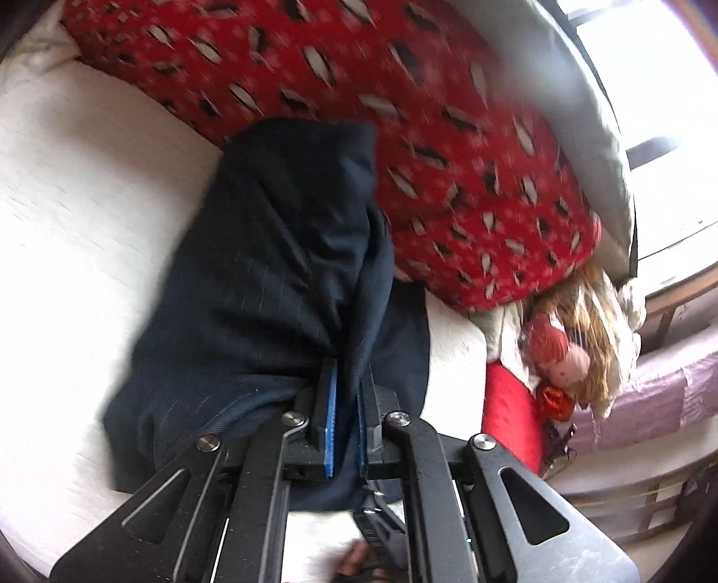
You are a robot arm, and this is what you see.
(1) Is the point at (537, 261) nearer to the point the photo was taken from than the point at (562, 145)?
Solution: No
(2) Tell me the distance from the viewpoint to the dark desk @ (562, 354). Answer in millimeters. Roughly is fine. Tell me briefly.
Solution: This photo doesn't show any dark desk.
(3) Depth to the dark pinstriped garment @ (278, 278), please. Answer in millimeters. Roughly is fine. Tell me briefly.
Solution: About 150 mm from the camera.
(4) For my depth test, please say which of the point at (229, 77) and the point at (284, 301) is the farther object. Tell me briefly.
Solution: The point at (229, 77) is deeper.
